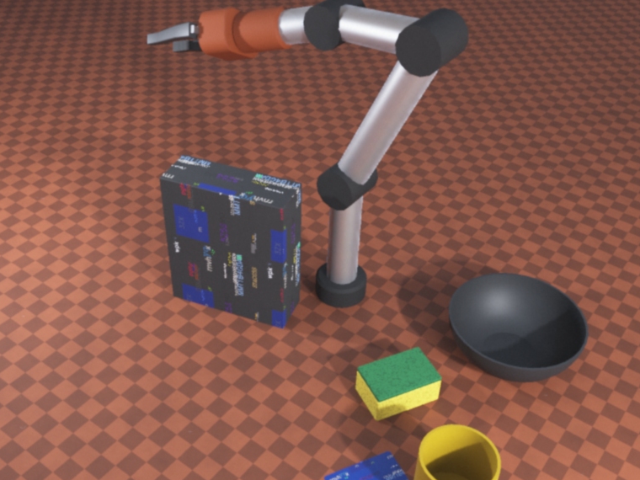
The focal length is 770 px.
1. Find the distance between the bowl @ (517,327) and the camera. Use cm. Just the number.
105.9
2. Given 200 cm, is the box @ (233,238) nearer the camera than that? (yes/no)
yes
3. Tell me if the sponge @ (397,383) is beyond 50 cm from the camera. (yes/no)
yes
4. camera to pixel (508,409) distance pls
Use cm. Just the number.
95.5
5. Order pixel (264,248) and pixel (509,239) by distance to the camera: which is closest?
pixel (264,248)
